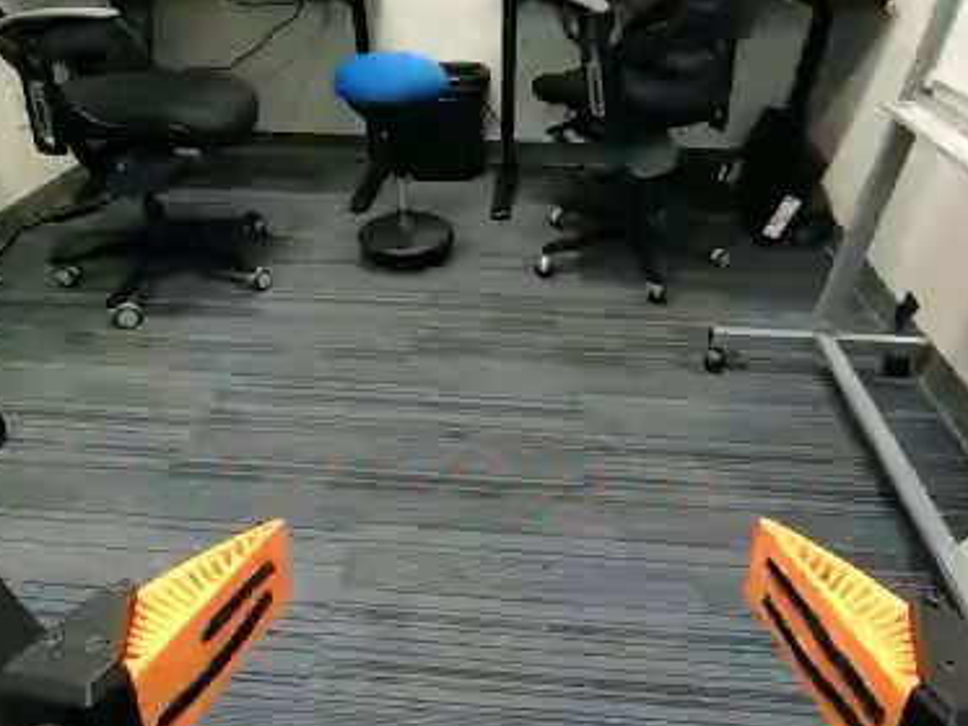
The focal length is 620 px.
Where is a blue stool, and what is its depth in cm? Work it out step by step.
Pixel: (390, 86)
Opposite edges: (390, 52), (398, 267)
Span in pixels = sqrt((398 - 390)^2 + (267 - 52)^2) = 215 px
Physical span ≈ 60.6 cm
Depth = focal length * physical span / span in pixels = 620 * 60.6 / 215 = 174.8 cm
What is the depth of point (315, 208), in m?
2.383
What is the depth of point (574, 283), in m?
1.983
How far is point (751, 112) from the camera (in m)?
2.500
